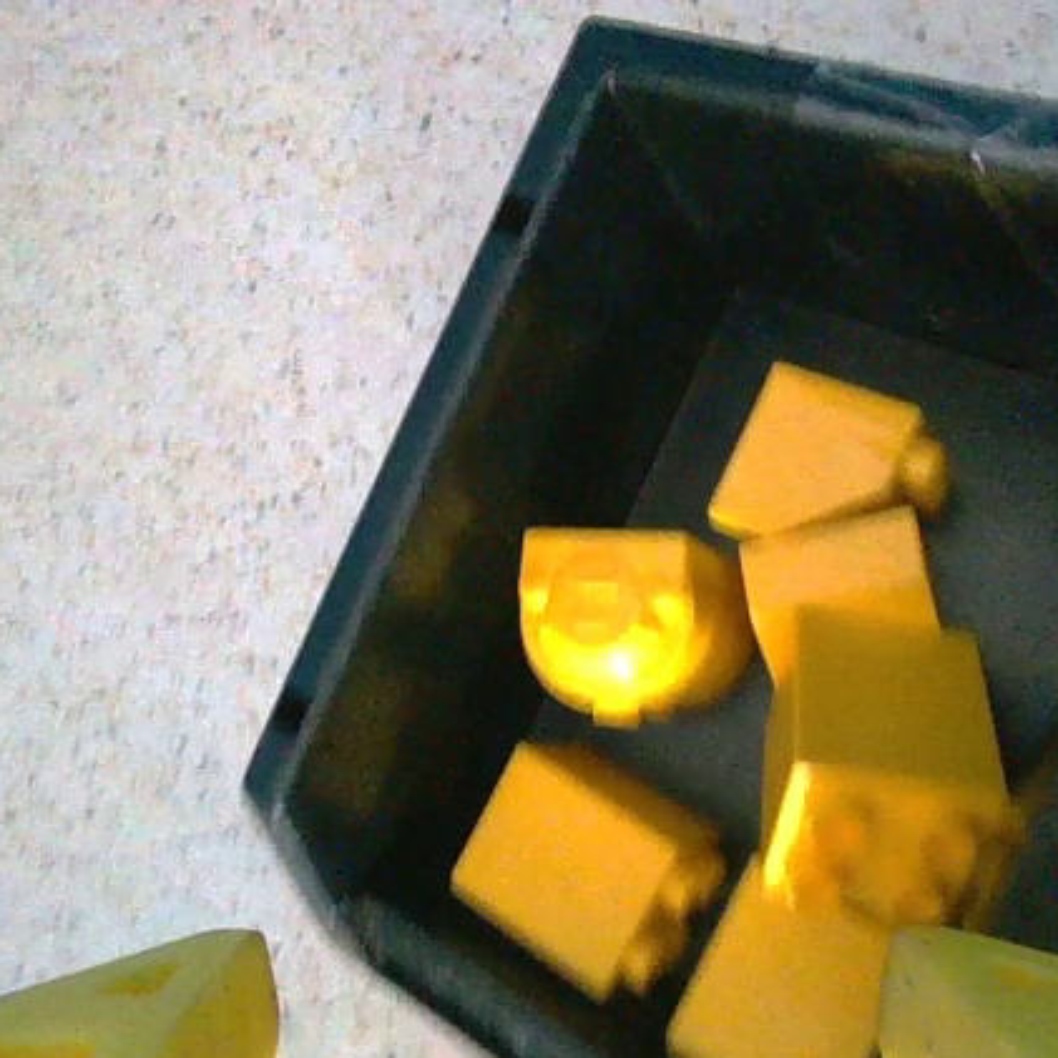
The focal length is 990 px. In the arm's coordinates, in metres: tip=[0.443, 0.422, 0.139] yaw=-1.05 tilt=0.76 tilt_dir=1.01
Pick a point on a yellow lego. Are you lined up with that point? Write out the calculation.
Yellow lego: at (594, 868)
Spot straight below the gripper: (777, 898)
Gap right in the picture ≈ -0.035 m
Gap up in the picture ≈ 0.005 m
Picture right, in the arm's axes = (cos(yaw), sin(yaw)) = (cos(-1.05), sin(-1.05)) = (0.498, -0.867)
Picture up, in the arm's axes = (-sin(yaw), cos(yaw)) = (0.867, 0.498)
Move = gap right × picture right + gap up × picture up = -0.035 × (0.498, -0.867) + 0.005 × (0.867, 0.498) = (-0.013, 0.033) m
Goal = tip + move = (0.443, 0.422) + (-0.013, 0.033) = (0.430, 0.455) m
Distance to move = √((-0.013)² + 0.033²) = 0.035 m
Lined up (within 0.02 m)? 0.035 ≥ 0.02, so no
